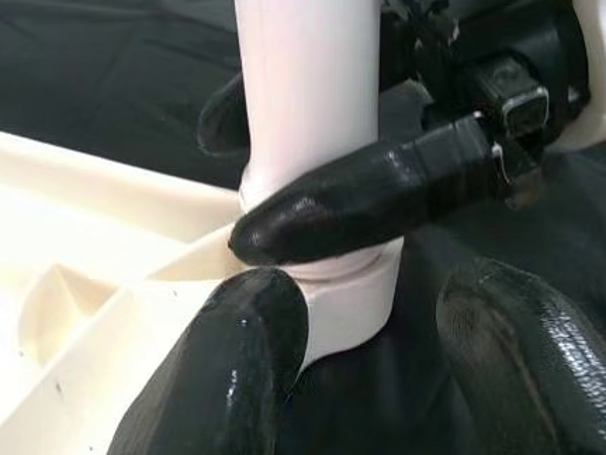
Query: The spot at (557,123) vs the spot at (196,326), which is nearer the lens?
Result: the spot at (196,326)
Query: need distance the spot at (293,93) to the leg located at (300,62)
Result: approximately 0.8 cm
Query: what is distance between the spot at (495,10) and the spot at (274,241)
Result: approximately 7.7 cm
Query: The spot at (544,103) and the spot at (196,326): distance?
Result: approximately 10.0 cm
